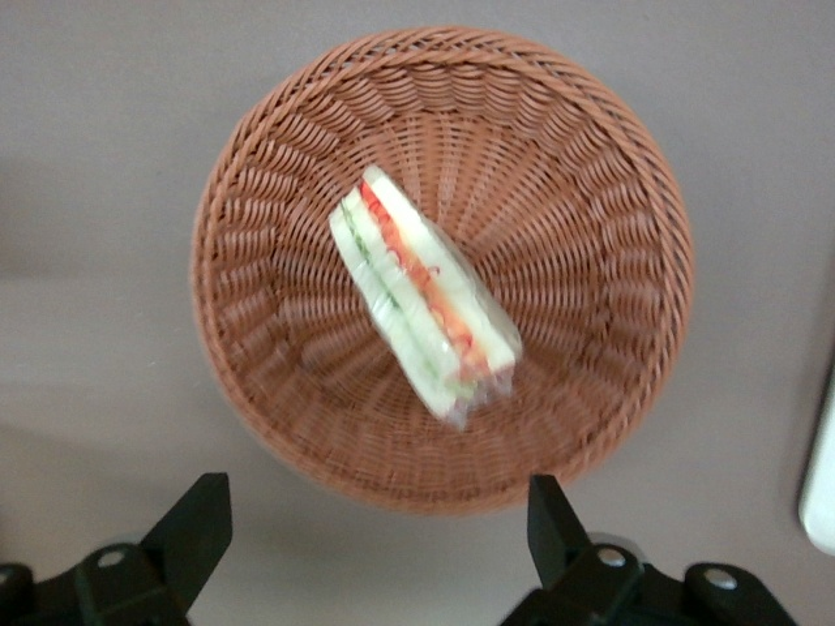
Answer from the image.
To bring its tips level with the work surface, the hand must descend 200 mm.
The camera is 341 mm above the work surface.
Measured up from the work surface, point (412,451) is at 23 mm.
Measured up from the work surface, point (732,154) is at 0 mm.
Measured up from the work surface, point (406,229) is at 72 mm.
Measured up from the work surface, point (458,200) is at 18 mm.
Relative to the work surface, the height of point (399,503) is 54 mm.
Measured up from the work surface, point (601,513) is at 0 mm.
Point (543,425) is 26 mm above the work surface.
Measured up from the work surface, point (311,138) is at 29 mm.
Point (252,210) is 34 mm above the work surface.
